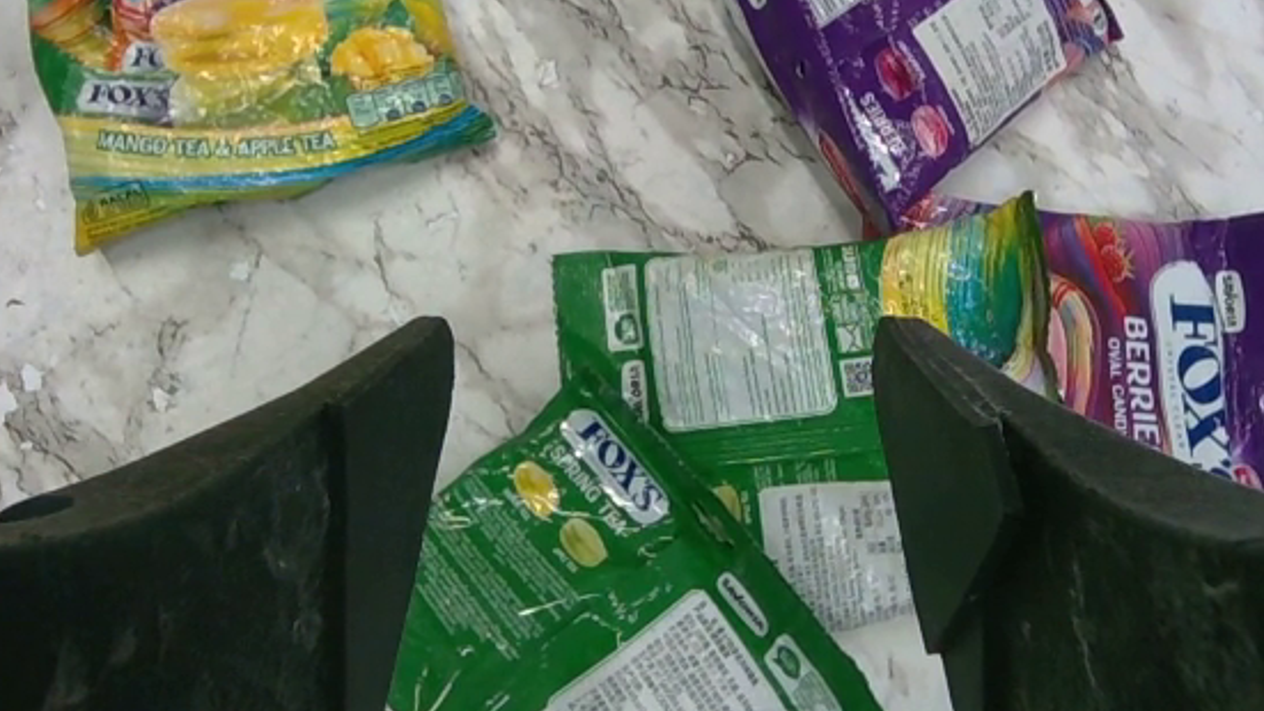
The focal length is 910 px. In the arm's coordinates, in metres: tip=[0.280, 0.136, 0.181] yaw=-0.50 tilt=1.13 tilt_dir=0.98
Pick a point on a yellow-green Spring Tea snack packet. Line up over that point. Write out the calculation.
Yellow-green Spring Tea snack packet: at (244, 35)
Spot straight below the gripper: (590, 388)
Gap right in the image: about -0.112 m
Gap up in the image: about 0.107 m
Image right, in the arm's axes = (cos(yaw), sin(yaw)) = (cos(-0.50), sin(-0.50)) = (0.878, -0.479)
Image up, in the arm's axes = (-sin(yaw), cos(yaw)) = (0.479, 0.878)
Move = gap right * image right + gap up * image up = -0.112 * (0.878, -0.479) + 0.107 * (0.479, 0.878) = (-0.047, 0.148) m
New position = tip + move = (0.280, 0.136) + (-0.047, 0.148) = (0.233, 0.284) m
Distance to move = sqrt((-0.047)^2 + 0.148^2) = 0.155 m
Lined up before the move (within 0.02 m)? 0.155 >= 0.02, so no
